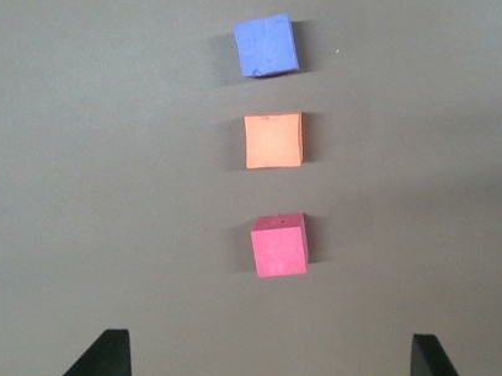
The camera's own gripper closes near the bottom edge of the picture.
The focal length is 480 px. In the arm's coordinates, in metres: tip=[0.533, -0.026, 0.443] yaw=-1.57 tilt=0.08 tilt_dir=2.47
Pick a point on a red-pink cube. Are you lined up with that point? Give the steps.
Red-pink cube: pixel (277, 234)
Going straight down, the gripper lands at: (312, 175)
Error right in the image ≈ -0.040 m
Error up in the image ≈ -0.060 m
Image right, in the arm's axes = (cos(yaw), sin(yaw)) = (cos(-1.57), sin(-1.57)) = (0.001, -1.000)
Image up, in the arm's axes = (-sin(yaw), cos(yaw)) = (1.000, 0.001)
Move = error right × image right + error up × image up = -0.040 × (0.001, -1.000) + (-0.060) × (1.000, 0.001) = (-0.060, 0.040) m
Goal = tip + move = (0.533, -0.026) + (-0.060, 0.040) = (0.473, 0.014) m
Distance to move = √((-0.060)² + 0.040²) = 0.072 m
Lined up (within 0.02 m)? 0.072 ≥ 0.02, so no
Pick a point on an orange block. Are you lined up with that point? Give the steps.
Orange block: pixel (274, 135)
Going straight down, the gripper lands at: (312, 175)
Error right in the image ≈ -0.040 m
Error up in the image ≈ 0.055 m
Image right, in the arm's axes = (cos(yaw), sin(yaw)) = (cos(-1.57), sin(-1.57)) = (0.001, -1.000)
Image up, in the arm's axes = (-sin(yaw), cos(yaw)) = (1.000, 0.001)
Move = error right × image right + error up × image up = -0.040 × (0.001, -1.000) + 0.055 × (1.000, 0.001) = (0.055, 0.040) m
Goal = tip + move = (0.533, -0.026) + (0.055, 0.040) = (0.588, 0.014) m
Distance to move = √(0.055² + 0.040²) = 0.068 m
Lined up (within 0.02 m)? 0.068 ≥ 0.02, so no
